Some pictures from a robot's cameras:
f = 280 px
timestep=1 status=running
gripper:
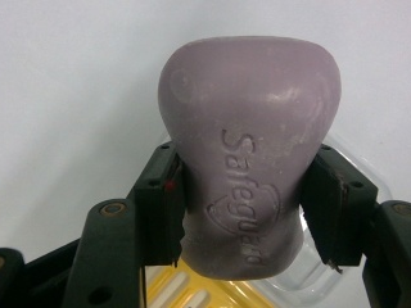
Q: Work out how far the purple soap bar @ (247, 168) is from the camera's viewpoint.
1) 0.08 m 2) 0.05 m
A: 1) 0.08 m
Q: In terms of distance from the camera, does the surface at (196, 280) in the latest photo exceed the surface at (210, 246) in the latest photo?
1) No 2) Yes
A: 2) Yes
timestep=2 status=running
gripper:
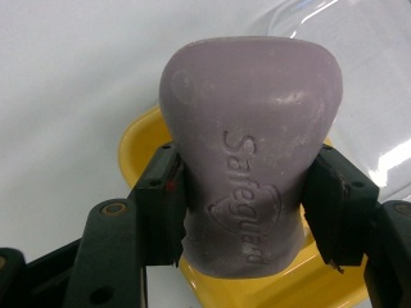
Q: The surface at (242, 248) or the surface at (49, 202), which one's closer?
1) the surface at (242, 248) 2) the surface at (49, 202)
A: 1) the surface at (242, 248)
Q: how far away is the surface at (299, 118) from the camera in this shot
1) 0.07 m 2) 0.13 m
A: 1) 0.07 m
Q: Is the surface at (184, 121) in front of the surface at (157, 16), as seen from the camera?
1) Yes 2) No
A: 1) Yes
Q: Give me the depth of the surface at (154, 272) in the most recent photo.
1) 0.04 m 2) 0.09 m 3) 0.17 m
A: 3) 0.17 m
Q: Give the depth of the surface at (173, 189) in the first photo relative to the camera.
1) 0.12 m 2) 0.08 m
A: 2) 0.08 m
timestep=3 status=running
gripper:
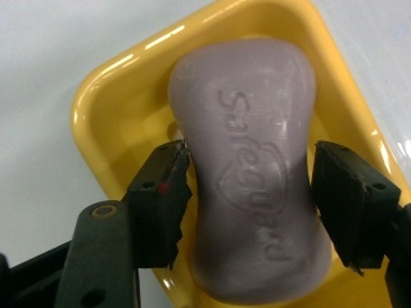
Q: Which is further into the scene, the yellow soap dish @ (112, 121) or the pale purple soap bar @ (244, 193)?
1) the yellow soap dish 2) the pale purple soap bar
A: 1) the yellow soap dish
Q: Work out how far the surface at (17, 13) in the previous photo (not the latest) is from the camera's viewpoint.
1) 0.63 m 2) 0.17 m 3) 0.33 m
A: 2) 0.17 m
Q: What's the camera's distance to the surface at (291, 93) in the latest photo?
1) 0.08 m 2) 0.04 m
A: 1) 0.08 m
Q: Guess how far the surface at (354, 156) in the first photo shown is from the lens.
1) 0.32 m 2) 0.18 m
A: 2) 0.18 m
